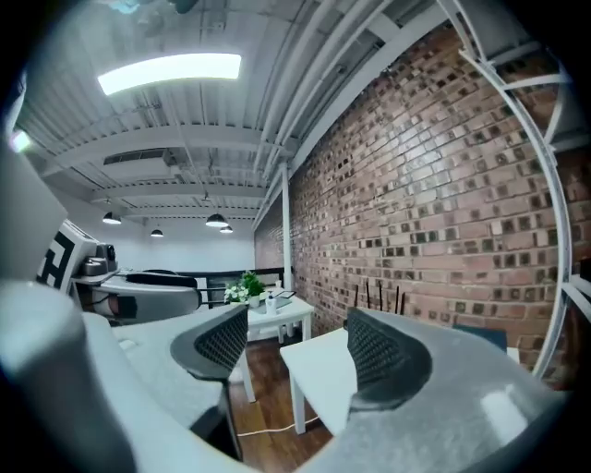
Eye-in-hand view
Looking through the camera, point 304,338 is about 3 feet away.
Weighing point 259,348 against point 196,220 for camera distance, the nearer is point 259,348.
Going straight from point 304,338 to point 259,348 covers 3 feet.
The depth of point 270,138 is 6 feet.
